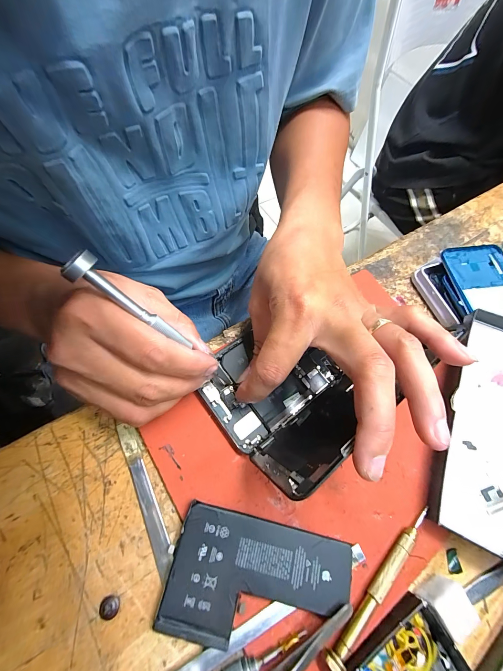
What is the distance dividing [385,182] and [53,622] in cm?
92.1

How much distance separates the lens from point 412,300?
0.280 metres

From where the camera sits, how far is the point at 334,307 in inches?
6.34

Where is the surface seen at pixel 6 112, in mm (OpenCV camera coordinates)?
(-134, -122, 147)

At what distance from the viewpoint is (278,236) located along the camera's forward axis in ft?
0.668

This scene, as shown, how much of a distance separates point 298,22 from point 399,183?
24.09 inches

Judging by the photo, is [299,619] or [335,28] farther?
[335,28]

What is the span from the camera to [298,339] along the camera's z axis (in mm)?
159

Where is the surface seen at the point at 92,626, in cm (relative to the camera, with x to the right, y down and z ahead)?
(-8.9, 16.3, 15.1)

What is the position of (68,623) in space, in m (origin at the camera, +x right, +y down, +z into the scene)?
(-0.102, 0.160, 0.150)

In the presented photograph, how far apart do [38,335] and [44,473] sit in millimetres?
96

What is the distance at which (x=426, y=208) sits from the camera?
26.04 inches

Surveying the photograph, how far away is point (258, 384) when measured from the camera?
17.0cm

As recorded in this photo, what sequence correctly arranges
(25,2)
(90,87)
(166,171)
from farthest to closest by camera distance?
(166,171) → (90,87) → (25,2)

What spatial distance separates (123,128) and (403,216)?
72.8 centimetres

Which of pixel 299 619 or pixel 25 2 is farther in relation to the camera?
pixel 299 619

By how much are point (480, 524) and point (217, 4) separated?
39.1 cm

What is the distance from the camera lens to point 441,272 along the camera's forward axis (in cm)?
28.1

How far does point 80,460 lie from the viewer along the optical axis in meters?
0.183

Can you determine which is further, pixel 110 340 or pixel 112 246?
pixel 112 246

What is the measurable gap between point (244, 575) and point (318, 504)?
0.063 meters

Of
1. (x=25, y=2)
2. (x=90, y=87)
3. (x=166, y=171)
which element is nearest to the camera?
(x=25, y=2)

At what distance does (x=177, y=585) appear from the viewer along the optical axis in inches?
6.14
